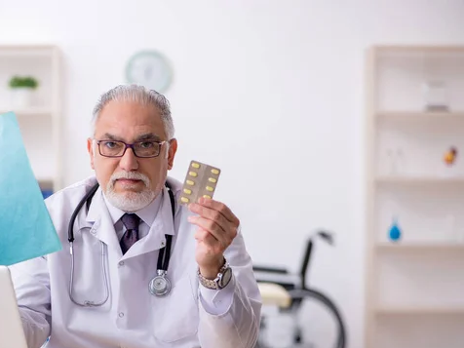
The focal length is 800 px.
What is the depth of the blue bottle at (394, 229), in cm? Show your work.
Edges: (394, 217), (394, 241)
True size ≈ 16.4 cm
Size in the image = 241 − 217 = 24 px
Distance = focal length × true size ÷ size in the image = 800 × 16.4 ÷ 24 = 546.7 cm
